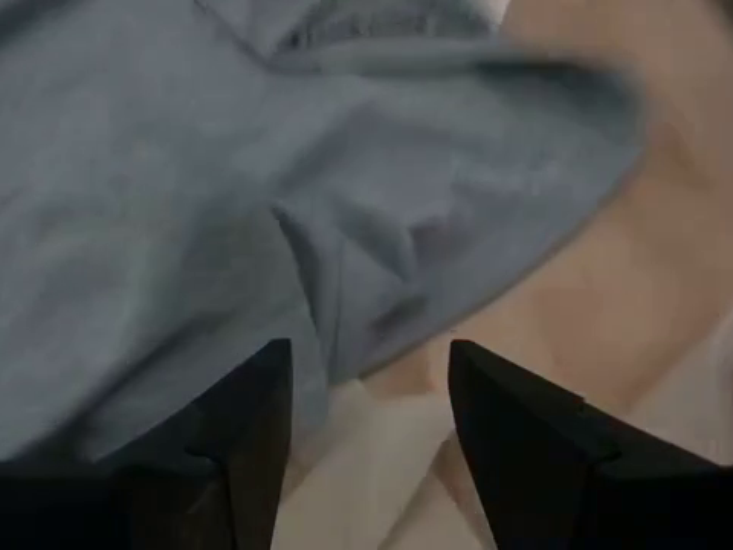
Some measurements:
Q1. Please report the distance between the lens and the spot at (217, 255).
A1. Somewhere near 20.0 cm.

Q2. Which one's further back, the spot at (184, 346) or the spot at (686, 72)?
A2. I'd go with the spot at (686, 72).

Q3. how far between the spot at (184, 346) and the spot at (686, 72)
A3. Best guess: 27.1 cm.

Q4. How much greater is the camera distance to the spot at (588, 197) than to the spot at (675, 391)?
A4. It's 4.9 cm deeper.

